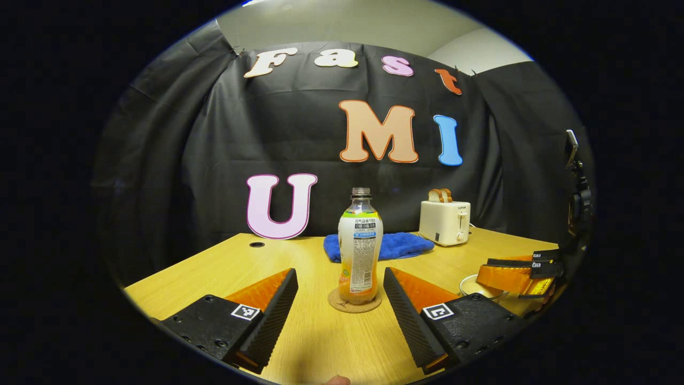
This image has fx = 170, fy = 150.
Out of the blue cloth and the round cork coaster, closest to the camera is the round cork coaster.
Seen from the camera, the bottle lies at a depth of 8 in.
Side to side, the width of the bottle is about 2 in.
